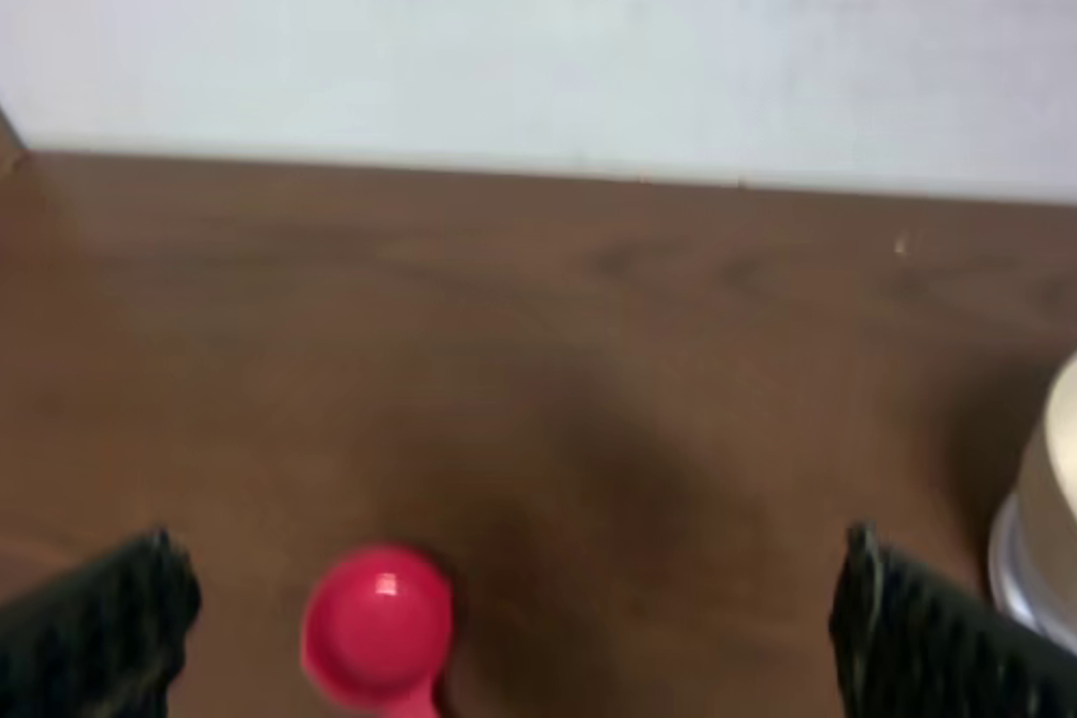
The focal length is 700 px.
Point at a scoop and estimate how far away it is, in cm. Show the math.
Location: (376, 622)
Endpoints: (305, 616), (449, 642)
Size in pixels = sqrt((449 - 305)^2 + (642 - 616)^2) = 146 px
Physical size ≈ 6.5 cm
Depth = focal length * physical size / size in pixels = 700 * 6.5 / 146 = 31.2 cm
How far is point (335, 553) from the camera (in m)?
0.355
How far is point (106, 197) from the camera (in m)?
0.562
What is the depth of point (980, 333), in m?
0.434
